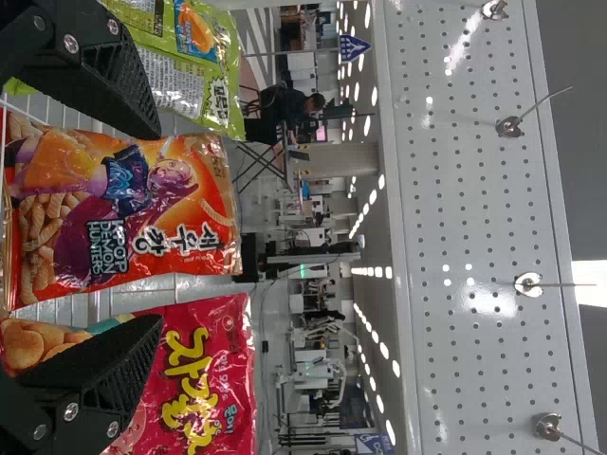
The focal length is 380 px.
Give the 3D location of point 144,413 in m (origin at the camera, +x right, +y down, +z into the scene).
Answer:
(-0.147, 0.171, 0.334)

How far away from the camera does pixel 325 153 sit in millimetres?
5821

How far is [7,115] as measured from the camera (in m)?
0.324

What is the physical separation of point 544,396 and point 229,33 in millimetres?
546

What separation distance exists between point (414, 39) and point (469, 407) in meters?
0.415

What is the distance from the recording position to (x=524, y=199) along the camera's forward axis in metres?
0.409

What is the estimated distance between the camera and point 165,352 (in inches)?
14.51

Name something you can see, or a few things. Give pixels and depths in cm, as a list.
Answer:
- Gkobukchip (180, 81): 39.2 cm

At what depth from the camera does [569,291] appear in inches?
15.56

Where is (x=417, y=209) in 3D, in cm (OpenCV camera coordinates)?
(12.2, -1.7, 41.4)

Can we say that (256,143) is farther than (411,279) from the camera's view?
Yes

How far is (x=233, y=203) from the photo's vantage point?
1.433 feet

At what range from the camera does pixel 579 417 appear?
38.0cm

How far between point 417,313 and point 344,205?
575.2 cm

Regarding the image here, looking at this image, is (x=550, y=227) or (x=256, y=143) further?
(x=256, y=143)

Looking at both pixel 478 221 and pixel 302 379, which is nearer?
pixel 478 221

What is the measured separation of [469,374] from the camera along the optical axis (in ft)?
1.277

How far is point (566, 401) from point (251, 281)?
394.8 cm
